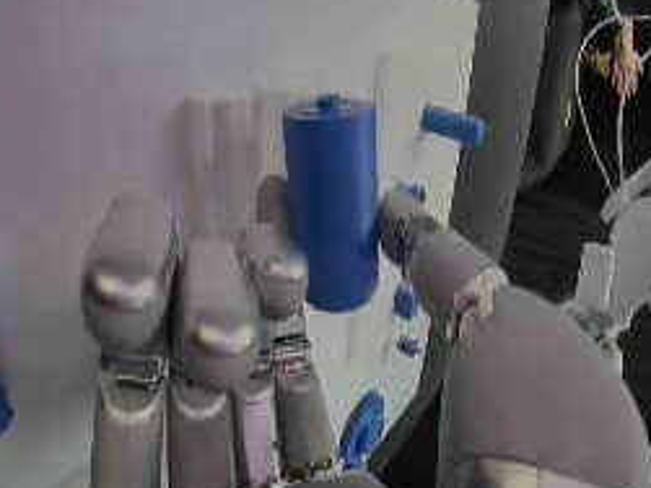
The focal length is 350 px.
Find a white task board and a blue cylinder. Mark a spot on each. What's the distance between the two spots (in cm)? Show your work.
White task board: at (143, 22), depth ≈ 9.2 cm
Blue cylinder: at (330, 144), depth ≈ 10.8 cm
Offset across the image ≈ 6.9 cm
Depth offset = 10.8 − 9.2 = 1.6 cm
Straight-line distance = √(offset across the image² + depth offset²) = √(6.9² + 1.6²) = 7.1 cm
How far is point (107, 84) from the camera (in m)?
0.089
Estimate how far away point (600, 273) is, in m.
0.270
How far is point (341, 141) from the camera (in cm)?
10.8
